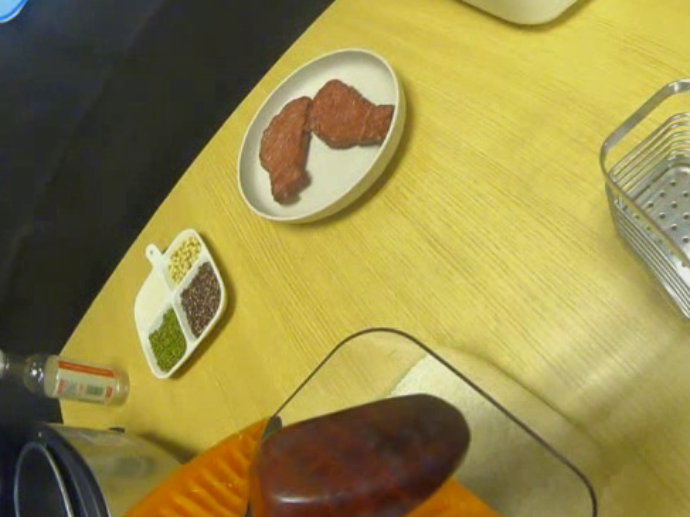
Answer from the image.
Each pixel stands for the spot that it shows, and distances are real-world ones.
Give an estimate of the distance between the spot at pixel column 356, row 194 and the spot at pixel column 354, row 114. Answer in a sentence.

In the real scene, the spot at pixel column 356, row 194 and the spot at pixel column 354, row 114 are separated by 9.7 cm, point to point.

Give an estimate of the distance between the spot at pixel column 547, row 350 and the spot at pixel column 248, row 136. Answer in a sentence.

In the real scene, the spot at pixel column 547, row 350 and the spot at pixel column 248, row 136 are separated by 39.5 cm, point to point.

Give an estimate of the distance between the spot at pixel column 208, row 233 and the spot at pixel column 155, row 323. Answer in a sentence.

In the real scene, the spot at pixel column 208, row 233 and the spot at pixel column 155, row 323 are separated by 14.7 cm, point to point.

Depth estimate for the spot at pixel column 354, row 114, please. Answer in a sentence.

The spot at pixel column 354, row 114 has a depth from the camera of 40.8 cm.

